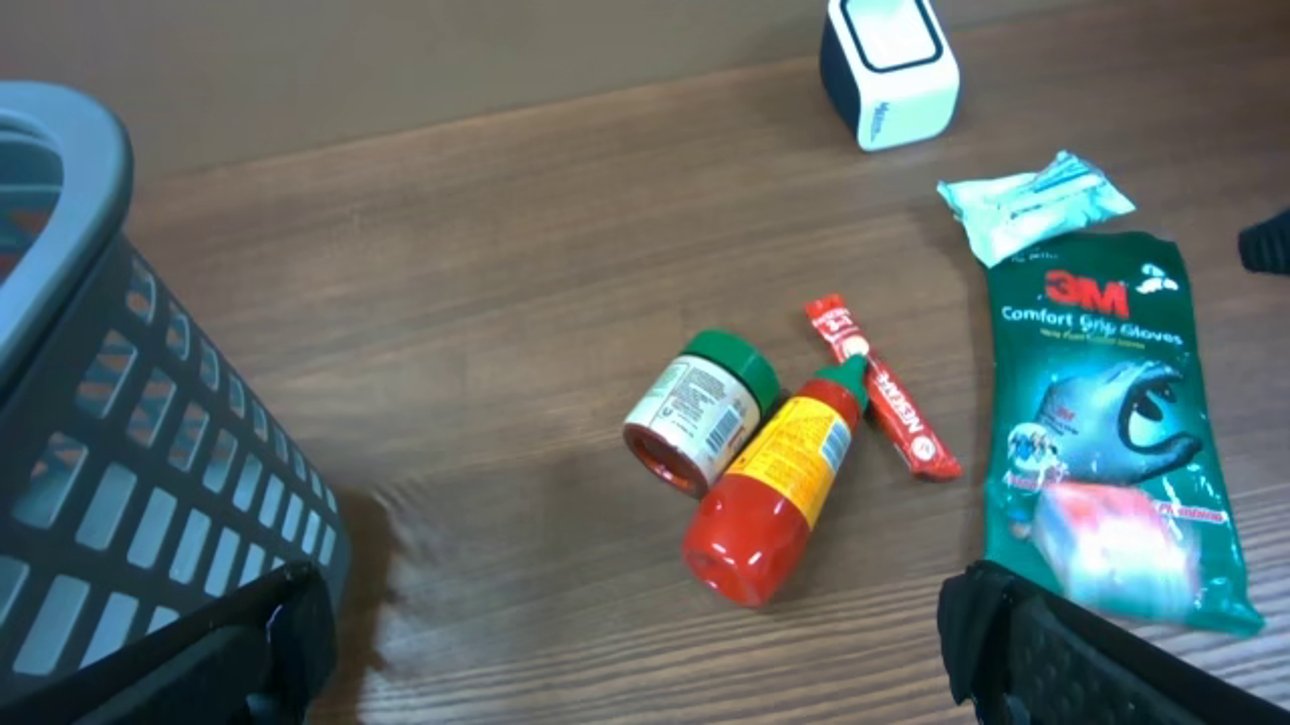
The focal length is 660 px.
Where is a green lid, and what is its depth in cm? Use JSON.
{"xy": [722, 349], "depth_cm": 39.5}
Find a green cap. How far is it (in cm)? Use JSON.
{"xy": [843, 373], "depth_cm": 42.3}
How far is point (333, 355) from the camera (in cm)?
49.3
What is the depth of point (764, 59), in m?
0.652
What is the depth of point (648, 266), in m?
0.519
